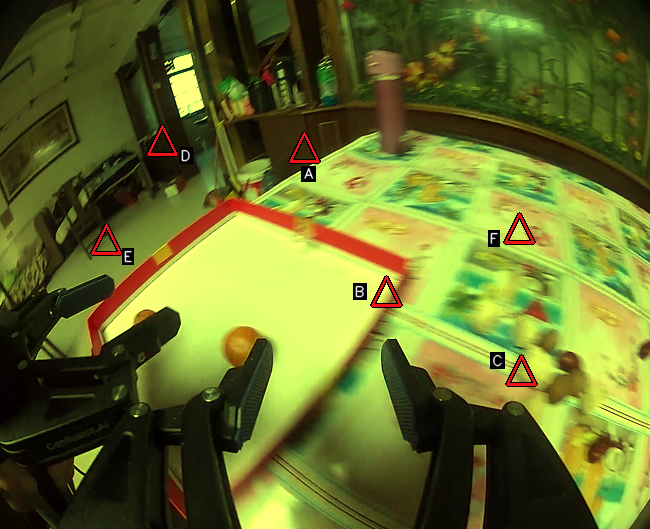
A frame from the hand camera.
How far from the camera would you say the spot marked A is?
145.6 cm
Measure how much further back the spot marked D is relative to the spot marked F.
256.9 cm
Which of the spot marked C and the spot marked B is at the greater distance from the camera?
The spot marked B
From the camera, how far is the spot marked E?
239.2 cm
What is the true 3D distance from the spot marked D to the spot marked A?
278.1 cm
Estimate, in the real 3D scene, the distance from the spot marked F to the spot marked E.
368.2 cm
